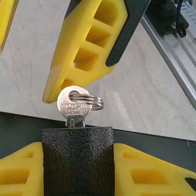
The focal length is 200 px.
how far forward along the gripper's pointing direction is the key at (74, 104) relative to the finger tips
1.3 centimetres
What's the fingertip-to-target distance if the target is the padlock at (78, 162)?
1.1 centimetres
